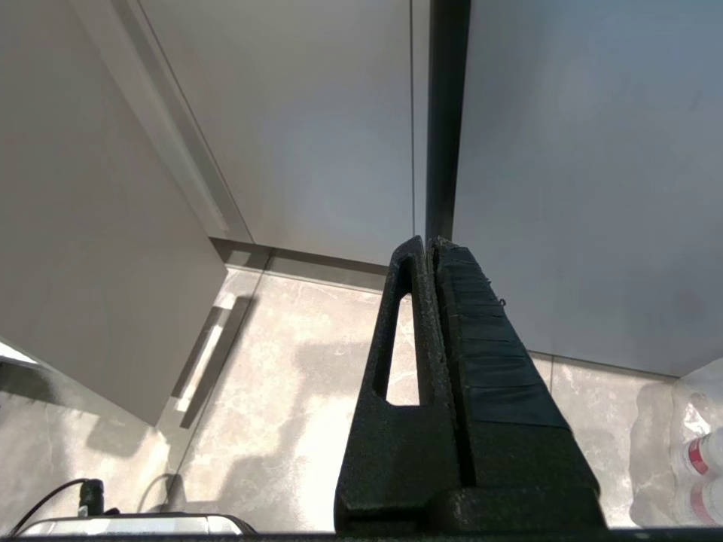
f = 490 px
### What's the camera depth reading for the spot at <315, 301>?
Approx. 95.3 cm.

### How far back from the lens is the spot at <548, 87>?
Approx. 41.0 cm.

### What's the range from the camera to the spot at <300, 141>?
Approx. 65.9 cm.

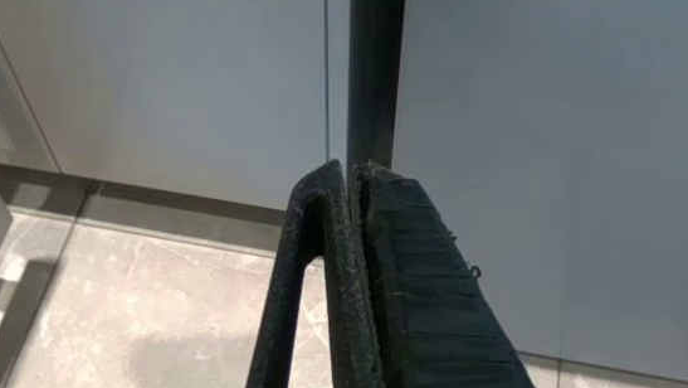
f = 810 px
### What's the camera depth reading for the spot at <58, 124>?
Approx. 81.4 cm.

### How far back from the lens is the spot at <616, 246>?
Approx. 67.2 cm.

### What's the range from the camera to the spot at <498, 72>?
Approx. 53.7 cm.

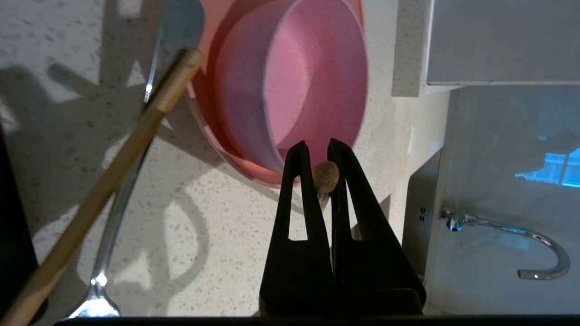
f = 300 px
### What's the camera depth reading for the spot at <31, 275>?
Approx. 11.6 cm.

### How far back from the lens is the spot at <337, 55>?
Approx. 21.4 cm.

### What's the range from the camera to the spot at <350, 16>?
Approx. 18.4 cm.

